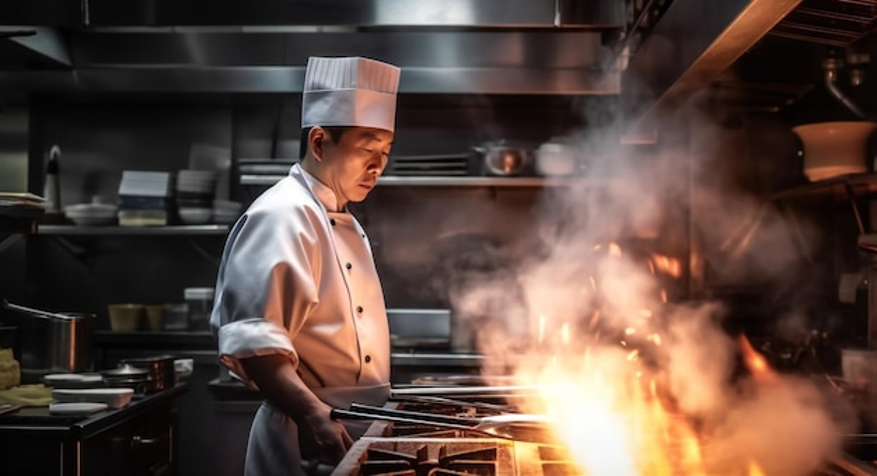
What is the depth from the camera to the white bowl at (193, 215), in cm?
475.8
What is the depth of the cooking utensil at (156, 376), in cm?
357.4
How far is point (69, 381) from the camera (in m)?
3.258
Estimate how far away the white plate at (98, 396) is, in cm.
306.8
